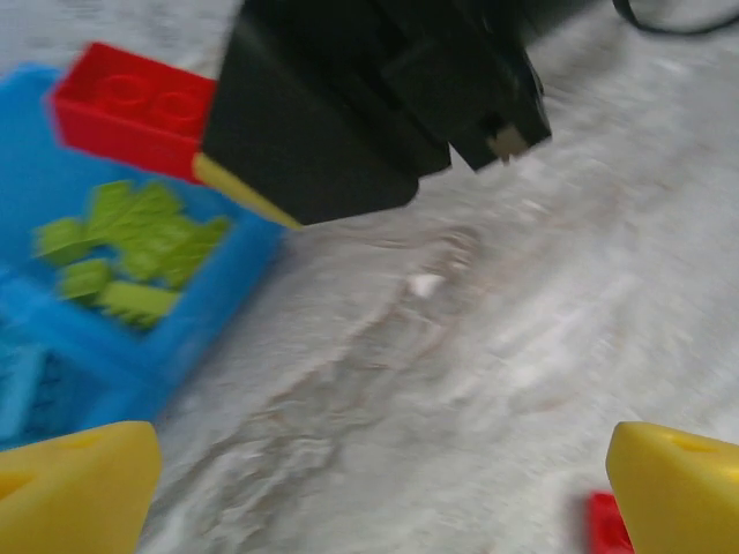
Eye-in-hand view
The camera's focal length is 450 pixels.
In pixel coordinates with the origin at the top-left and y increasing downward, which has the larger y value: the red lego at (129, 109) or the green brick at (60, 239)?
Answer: The green brick.
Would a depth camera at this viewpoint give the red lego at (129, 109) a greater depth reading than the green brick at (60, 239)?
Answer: No.
